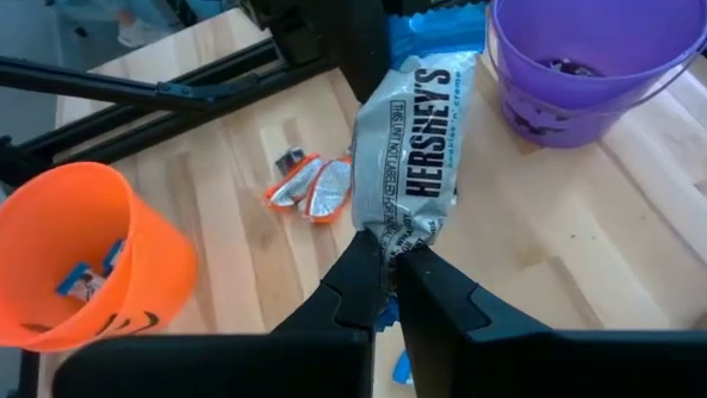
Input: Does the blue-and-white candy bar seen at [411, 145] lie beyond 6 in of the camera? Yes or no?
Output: No
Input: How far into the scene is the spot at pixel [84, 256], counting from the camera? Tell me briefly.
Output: 15.3 in from the camera.
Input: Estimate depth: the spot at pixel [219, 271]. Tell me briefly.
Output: Around 15.3 in.
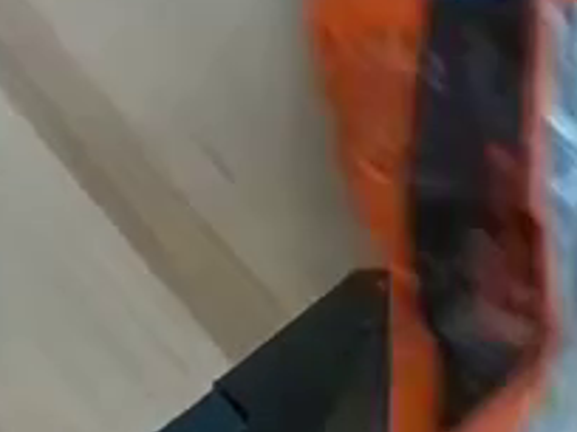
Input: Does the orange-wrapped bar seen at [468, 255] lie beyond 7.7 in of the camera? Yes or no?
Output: No
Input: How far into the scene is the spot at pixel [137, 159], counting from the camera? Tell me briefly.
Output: 5.1 in from the camera.
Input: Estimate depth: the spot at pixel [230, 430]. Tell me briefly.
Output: Around 2.8 in.
